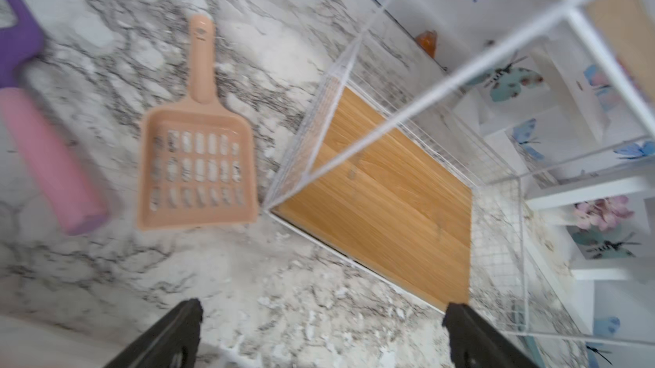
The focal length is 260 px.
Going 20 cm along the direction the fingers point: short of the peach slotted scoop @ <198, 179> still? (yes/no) no
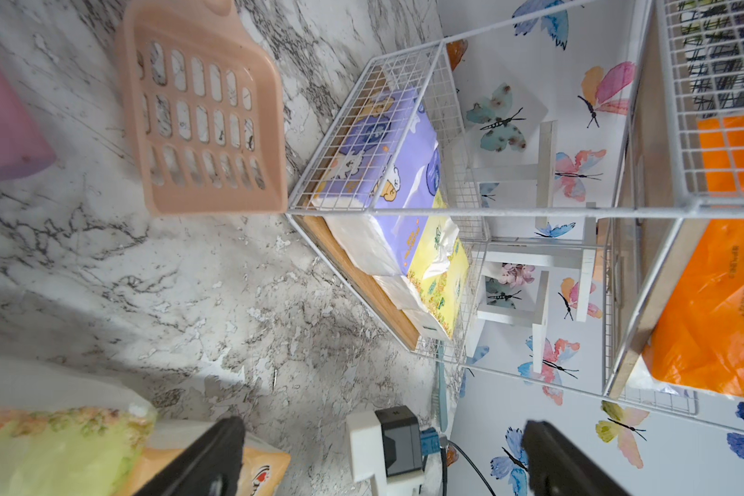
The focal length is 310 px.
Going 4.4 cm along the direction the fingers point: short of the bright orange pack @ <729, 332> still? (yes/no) yes
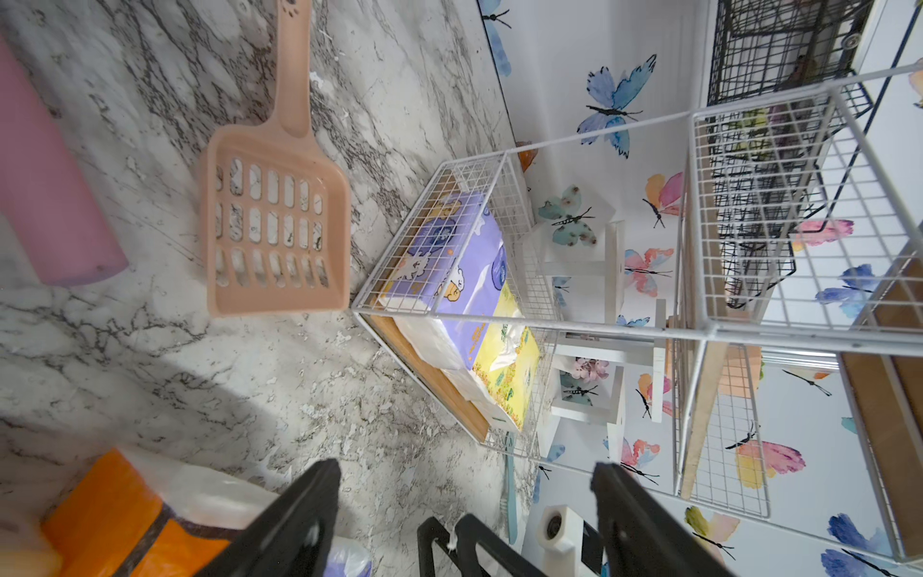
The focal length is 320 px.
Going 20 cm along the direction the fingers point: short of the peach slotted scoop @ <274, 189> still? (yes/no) no
